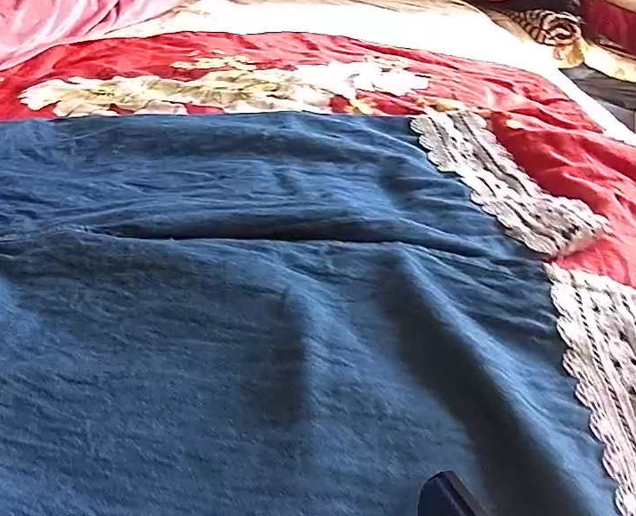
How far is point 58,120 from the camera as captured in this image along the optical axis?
0.386 metres

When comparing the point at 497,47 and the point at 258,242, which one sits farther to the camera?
the point at 497,47

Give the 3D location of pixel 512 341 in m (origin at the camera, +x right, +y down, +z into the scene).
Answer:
(0.094, 0.037, 0.248)

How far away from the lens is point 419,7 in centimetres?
131.9

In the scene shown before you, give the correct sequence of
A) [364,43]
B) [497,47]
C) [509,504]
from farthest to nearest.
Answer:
[497,47], [364,43], [509,504]

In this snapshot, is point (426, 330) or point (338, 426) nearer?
point (338, 426)

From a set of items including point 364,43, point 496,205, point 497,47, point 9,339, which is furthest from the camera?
point 497,47

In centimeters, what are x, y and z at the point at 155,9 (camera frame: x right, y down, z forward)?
(-31.9, -54.6, 105.4)

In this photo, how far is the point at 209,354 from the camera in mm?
216

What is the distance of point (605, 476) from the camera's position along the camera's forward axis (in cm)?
18.5

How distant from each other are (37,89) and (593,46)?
1.614 m

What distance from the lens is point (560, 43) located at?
1.464 m

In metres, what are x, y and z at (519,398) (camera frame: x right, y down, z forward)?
(0.083, 0.053, 0.204)

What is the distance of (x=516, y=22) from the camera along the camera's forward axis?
4.961 feet

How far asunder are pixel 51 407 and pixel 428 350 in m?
0.157

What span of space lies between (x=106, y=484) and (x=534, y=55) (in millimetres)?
1033

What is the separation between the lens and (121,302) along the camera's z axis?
0.764ft

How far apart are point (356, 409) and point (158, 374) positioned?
0.262 ft

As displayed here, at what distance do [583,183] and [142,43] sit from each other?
60.7 cm

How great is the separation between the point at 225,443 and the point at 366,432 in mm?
52

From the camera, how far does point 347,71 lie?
611 mm

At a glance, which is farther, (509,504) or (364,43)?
(364,43)

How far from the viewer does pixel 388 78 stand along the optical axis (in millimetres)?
599
